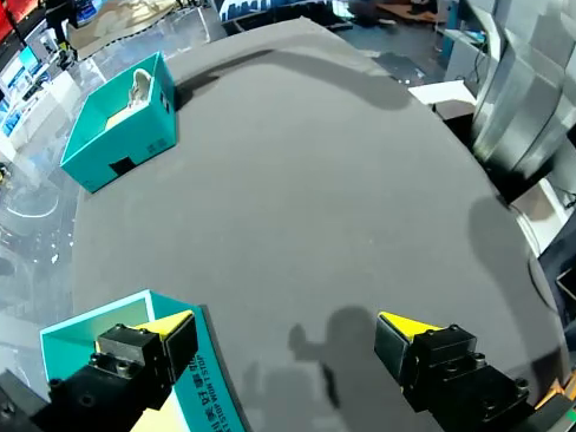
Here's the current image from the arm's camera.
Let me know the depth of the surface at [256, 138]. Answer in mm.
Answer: around 521 mm
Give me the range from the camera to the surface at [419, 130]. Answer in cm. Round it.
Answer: around 48 cm
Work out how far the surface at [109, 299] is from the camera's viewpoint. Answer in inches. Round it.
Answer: around 16 in
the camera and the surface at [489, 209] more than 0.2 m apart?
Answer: yes
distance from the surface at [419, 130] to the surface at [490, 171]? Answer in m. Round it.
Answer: around 0.47 m
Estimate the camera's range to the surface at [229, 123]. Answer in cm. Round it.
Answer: around 56 cm
